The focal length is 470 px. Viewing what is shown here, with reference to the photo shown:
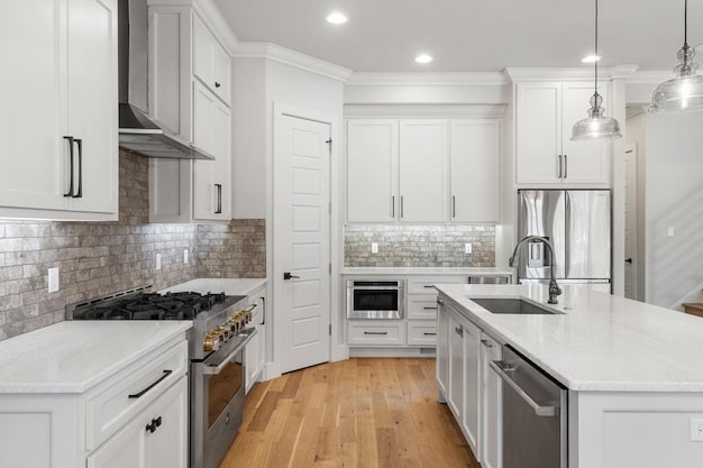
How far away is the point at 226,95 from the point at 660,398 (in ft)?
12.0

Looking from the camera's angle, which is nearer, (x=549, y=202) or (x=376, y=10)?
(x=376, y=10)

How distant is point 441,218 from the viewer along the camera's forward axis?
16.9 feet

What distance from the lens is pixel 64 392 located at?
1355mm

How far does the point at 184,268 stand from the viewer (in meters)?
3.88

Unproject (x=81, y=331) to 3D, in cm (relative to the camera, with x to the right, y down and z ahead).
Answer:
(-119, 43, 205)

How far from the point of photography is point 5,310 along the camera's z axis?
6.21 ft

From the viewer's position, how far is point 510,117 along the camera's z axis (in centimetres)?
494

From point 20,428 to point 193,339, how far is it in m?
0.88

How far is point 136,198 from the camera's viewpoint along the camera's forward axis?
3.09 m

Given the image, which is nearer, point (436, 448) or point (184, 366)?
point (184, 366)

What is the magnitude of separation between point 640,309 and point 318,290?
9.06 ft

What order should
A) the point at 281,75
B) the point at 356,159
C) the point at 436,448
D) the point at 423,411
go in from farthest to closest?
1. the point at 356,159
2. the point at 281,75
3. the point at 423,411
4. the point at 436,448

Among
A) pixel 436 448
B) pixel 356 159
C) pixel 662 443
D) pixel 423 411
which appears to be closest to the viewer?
pixel 662 443

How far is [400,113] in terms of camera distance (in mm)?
5180

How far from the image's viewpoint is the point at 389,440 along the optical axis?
299 centimetres

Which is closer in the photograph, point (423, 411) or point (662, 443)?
point (662, 443)

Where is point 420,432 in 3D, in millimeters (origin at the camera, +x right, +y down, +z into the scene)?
(459, 1321, 3103)

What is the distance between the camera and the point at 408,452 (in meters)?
2.83

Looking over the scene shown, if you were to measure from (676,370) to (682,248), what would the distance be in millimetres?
5110

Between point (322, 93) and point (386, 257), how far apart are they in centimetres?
197

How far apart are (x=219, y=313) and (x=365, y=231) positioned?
3.12 m

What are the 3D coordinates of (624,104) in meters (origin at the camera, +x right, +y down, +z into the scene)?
(2.83, -1.34, 4.82)
